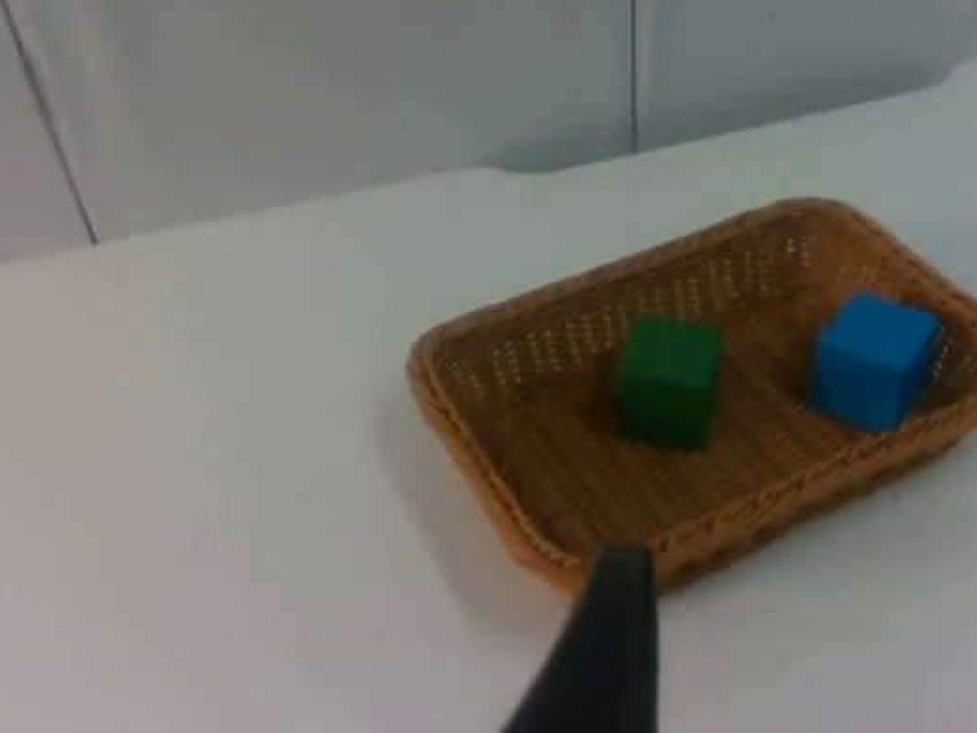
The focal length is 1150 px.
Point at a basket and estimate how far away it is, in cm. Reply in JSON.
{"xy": [511, 380], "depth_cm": 64.3}
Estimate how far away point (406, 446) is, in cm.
64.2
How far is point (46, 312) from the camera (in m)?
0.739
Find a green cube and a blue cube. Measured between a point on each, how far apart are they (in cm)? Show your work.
Green cube: pixel (666, 384), depth ~ 58.9 cm
Blue cube: pixel (874, 352), depth ~ 59.9 cm
Offset in the image plane ~ 11.0 cm
Depth offset = 59.9 - 58.9 = 1.0 cm
Straight-line distance = sqrt(offset in the image plane**2 + depth offset**2) = sqrt(11.0**2 + 1.0**2) = 11.0 cm
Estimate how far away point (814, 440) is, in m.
0.624
